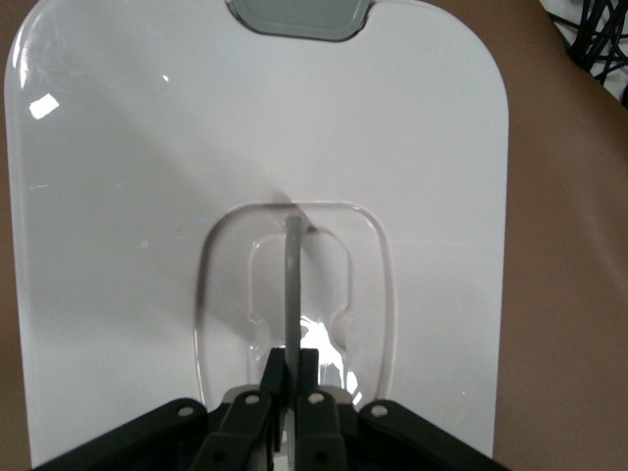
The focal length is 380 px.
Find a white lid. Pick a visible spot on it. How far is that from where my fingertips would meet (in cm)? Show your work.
Where the fingertips would meet: at (293, 383), depth ~ 16.4 cm
White lid: at (129, 196), depth ~ 19.2 cm
Ahead = object depth - fingertip depth = 19.2 - 16.4 = 2.8 cm
Right of the fingertips ~ -8.5 cm
Down from the fingertips ~ -8.4 cm
Straight-line distance = sqrt(ahead**2 + right**2 + down**2) = sqrt(2.8**2 + (-8.5)**2 + (-8.4)**2) = 12.3 cm
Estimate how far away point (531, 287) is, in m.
0.489
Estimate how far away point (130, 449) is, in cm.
9.4
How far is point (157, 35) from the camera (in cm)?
18.2
